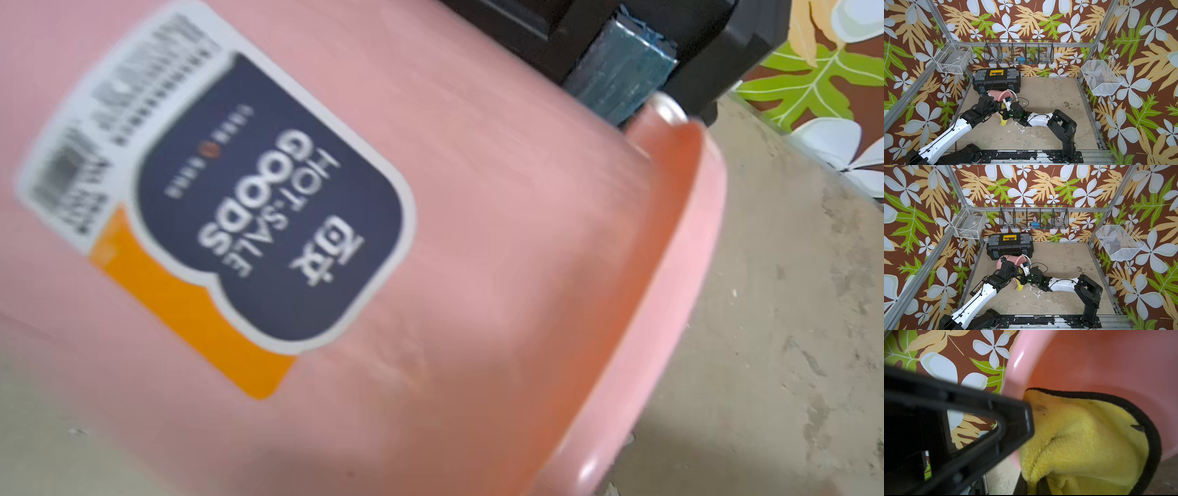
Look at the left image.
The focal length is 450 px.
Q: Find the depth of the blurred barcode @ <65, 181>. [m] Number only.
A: 0.089
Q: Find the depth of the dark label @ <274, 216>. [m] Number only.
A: 0.089
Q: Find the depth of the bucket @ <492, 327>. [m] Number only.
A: 0.089
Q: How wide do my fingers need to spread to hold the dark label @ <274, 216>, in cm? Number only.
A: 6.9
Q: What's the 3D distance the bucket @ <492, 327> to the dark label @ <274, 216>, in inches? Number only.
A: 1.9
